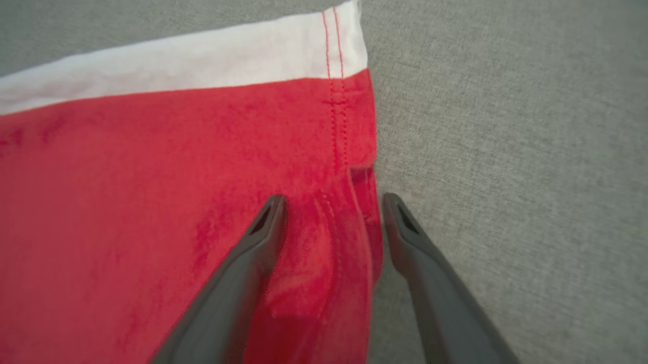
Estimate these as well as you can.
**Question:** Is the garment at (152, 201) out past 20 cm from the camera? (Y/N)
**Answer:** N

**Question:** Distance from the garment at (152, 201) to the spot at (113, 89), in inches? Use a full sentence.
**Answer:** As the crow flies, the spot at (113, 89) to the garment at (152, 201) is 2.6 in.

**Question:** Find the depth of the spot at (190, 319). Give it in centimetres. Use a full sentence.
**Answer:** The spot at (190, 319) appears at a camera distance of 5.6 cm.

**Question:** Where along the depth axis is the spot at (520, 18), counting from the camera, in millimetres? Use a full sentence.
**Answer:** The distance from the camera to the spot at (520, 18) is 126 mm.

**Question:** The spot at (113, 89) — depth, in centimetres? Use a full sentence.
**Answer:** The spot at (113, 89) is at a depth of 12.1 cm.

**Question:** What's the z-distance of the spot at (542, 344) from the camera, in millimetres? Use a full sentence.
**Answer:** In this image, the depth of the spot at (542, 344) is roughly 82 mm.

